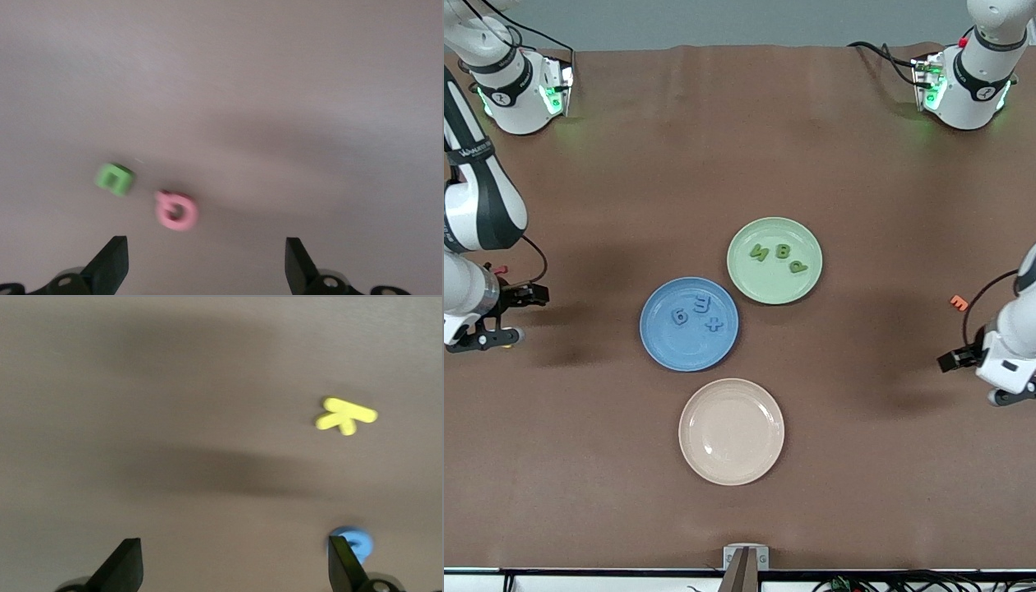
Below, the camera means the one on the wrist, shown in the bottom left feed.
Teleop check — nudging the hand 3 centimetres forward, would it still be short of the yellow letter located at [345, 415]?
Yep.

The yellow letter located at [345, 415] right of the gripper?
Yep.

